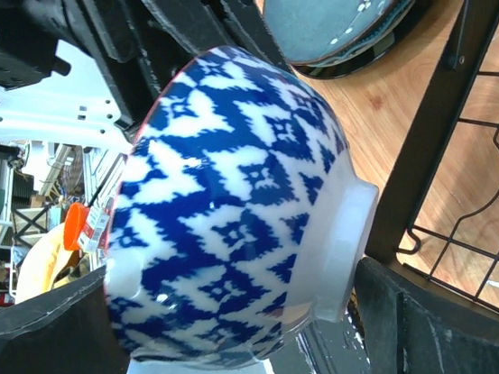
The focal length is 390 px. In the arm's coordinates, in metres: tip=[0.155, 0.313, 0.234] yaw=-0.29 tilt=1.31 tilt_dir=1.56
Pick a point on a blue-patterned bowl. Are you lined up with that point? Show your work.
Blue-patterned bowl: at (246, 203)
Where the gripper would land if lowered straight down: (466, 298)
Error right in the picture ≈ 0.043 m (measured in the arm's xy plane; from this camera angle, the point appears left of the landing spot)
Error up in the picture ≈ 0.003 m
Picture right, in the arm's axes = (cos(yaw), sin(yaw)) = (cos(-0.29), sin(-0.29)) = (0.958, -0.286)
Picture up, in the arm's axes = (-sin(yaw), cos(yaw)) = (0.286, 0.958)
Move = error right * picture right + error up * picture up = 0.043 * (0.958, -0.286) + 0.003 * (0.286, 0.958) = (0.042, -0.009) m
Target = tip + move = (0.155, 0.313) + (0.042, -0.009) = (0.197, 0.304) m
Distance to move = sqrt(0.042^2 + (-0.009)^2) = 0.043 m
Lined up (within 0.02 m)? 0.043 >= 0.02, so no
